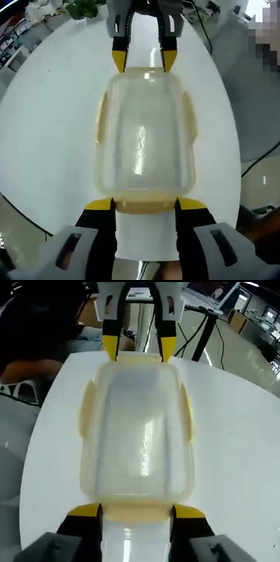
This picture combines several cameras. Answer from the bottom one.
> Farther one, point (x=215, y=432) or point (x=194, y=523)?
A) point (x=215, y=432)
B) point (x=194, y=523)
A)
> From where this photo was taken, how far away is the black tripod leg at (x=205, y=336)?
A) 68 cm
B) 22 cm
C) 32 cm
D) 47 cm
D)
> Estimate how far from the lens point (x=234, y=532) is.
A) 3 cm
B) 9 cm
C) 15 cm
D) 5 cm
C)
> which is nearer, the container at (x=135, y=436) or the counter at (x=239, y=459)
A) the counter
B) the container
B)
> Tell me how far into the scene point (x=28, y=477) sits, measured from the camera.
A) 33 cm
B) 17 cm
B)
